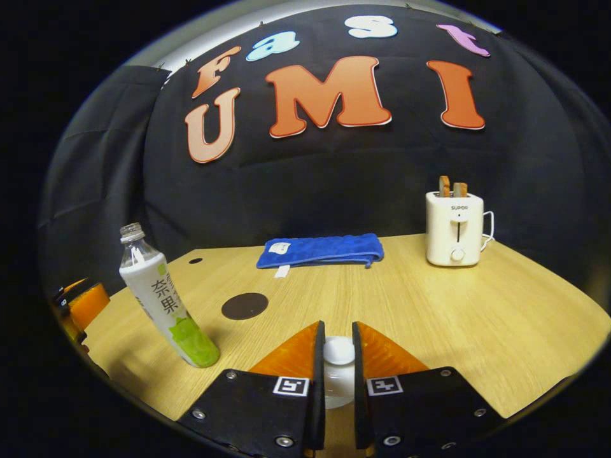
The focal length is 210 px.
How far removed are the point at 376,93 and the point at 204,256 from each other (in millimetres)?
913

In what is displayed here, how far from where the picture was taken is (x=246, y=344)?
0.25 m

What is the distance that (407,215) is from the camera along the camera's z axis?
60.7 cm

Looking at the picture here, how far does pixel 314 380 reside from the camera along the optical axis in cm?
7.2

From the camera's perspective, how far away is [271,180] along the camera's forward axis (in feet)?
2.22

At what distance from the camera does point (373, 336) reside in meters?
0.11

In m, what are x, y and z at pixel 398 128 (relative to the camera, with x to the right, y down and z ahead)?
(0.270, -0.354, 0.508)

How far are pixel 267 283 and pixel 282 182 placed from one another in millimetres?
381

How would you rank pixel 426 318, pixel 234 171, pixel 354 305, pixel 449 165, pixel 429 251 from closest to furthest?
pixel 426 318
pixel 354 305
pixel 429 251
pixel 449 165
pixel 234 171

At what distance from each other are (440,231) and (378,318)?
0.856 ft

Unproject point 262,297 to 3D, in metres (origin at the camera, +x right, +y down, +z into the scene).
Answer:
(-0.093, 0.160, 0.398)

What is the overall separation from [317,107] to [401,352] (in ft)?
2.25

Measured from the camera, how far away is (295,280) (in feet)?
1.51

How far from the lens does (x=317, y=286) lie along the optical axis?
0.42 m

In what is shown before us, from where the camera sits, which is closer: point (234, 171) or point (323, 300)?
point (323, 300)

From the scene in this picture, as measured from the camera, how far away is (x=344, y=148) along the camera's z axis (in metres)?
0.58

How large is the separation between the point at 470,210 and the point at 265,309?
0.47m

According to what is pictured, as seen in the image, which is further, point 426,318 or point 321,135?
point 321,135

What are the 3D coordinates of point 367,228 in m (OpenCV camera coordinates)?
(0.206, -0.002, 0.656)

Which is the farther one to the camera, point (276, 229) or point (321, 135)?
point (276, 229)

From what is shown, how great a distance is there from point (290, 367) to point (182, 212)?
96.0 cm

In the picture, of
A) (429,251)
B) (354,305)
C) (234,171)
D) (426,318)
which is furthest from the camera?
(234,171)

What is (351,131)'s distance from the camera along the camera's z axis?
549mm
